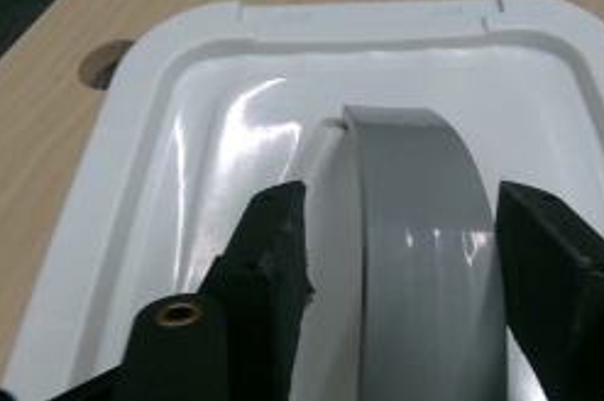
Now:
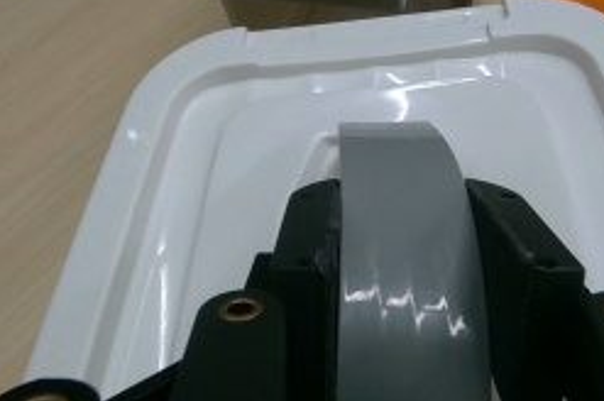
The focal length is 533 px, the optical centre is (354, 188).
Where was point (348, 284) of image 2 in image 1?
moved
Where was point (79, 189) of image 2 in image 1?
out of view
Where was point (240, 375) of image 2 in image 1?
on the gripper
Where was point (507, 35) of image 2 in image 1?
moved
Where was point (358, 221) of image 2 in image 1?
moved
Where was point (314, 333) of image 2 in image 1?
on the gripper
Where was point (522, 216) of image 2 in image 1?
on the gripper
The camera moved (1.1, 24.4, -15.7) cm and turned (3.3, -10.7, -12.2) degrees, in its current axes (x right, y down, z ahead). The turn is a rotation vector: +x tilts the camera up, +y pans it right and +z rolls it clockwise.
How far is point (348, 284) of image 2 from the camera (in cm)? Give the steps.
In image 1: it moved, so can't triangulate
Depth ≈ 8.8 cm
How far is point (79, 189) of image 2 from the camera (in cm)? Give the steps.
In image 1: out of view, so can't triangulate
Depth ≈ 30.0 cm
